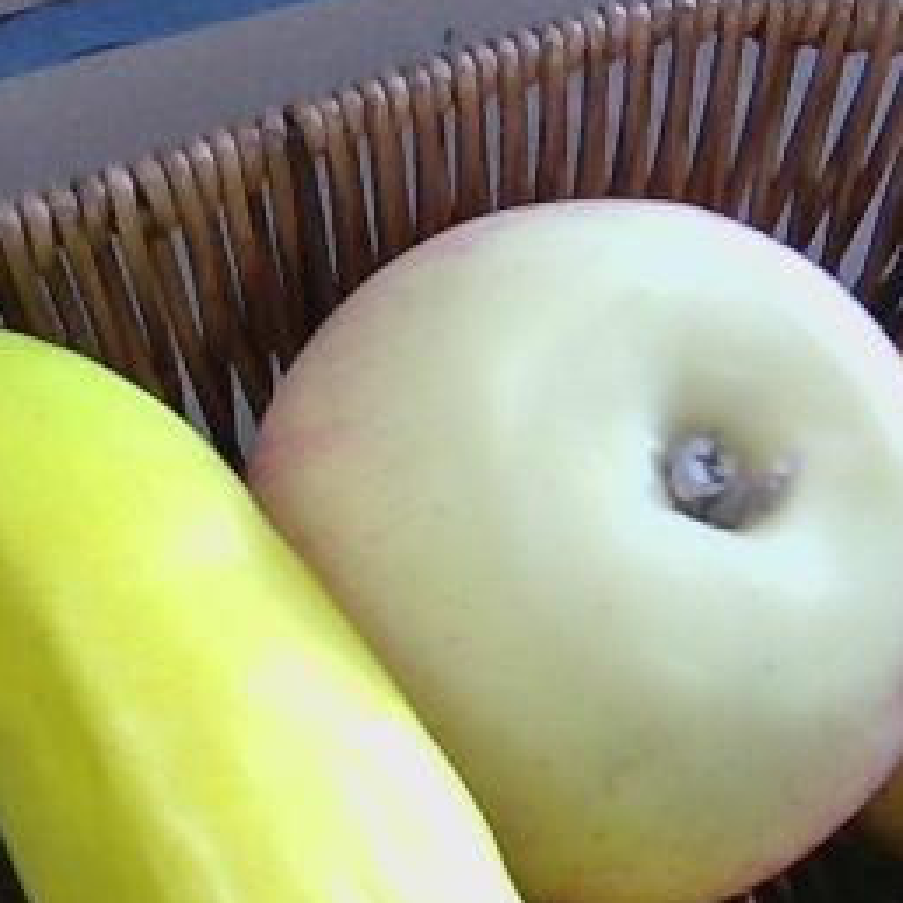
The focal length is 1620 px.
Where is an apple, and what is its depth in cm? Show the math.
Position in the image: (607, 460)
Opposite edges: (447, 231), (843, 817)
Size in the image = √((843 − 447)² + (817 − 231)²) = 707 px
Actual size ≈ 7.5 cm
Depth = focal length × actual size ÷ size in the image = 1620 × 7.5 ÷ 707 = 17.2 cm
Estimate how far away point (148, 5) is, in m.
0.24
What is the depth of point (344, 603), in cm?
16.2
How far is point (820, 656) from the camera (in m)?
0.16
